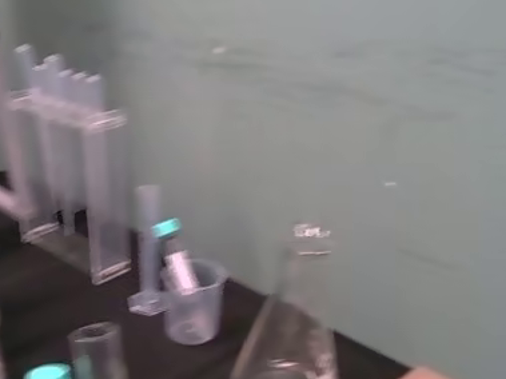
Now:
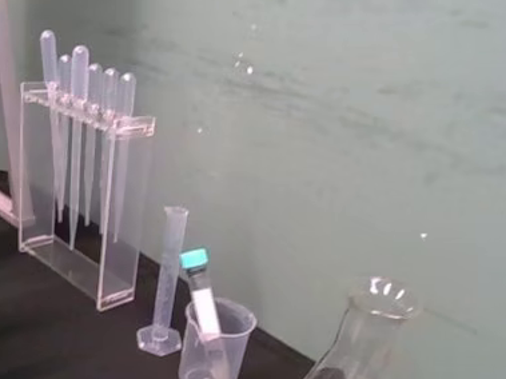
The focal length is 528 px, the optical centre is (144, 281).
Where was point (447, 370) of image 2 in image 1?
[426, 304]
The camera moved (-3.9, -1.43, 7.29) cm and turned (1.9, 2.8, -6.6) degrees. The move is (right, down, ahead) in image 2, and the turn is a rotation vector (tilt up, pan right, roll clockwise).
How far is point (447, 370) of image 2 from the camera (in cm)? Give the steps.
In image 1: (426, 304)
Lens distortion: small
With the camera's turn undone = (426, 304) rotated by (-1.9, -2.8, 6.6) degrees = (389, 351)
Shift in x = 389 − 447 = -58 px
Pixels from centre = 389 − 144 = 245 px
Depth = (focal length × move right − pixels from centre × move ahead) / shift = (528 × (-3.9) − 245 × 7.29) / (-58) = (-2059.2 − 1786.05) / (-58) = -3845.25 / (-58) = 66.3 cm
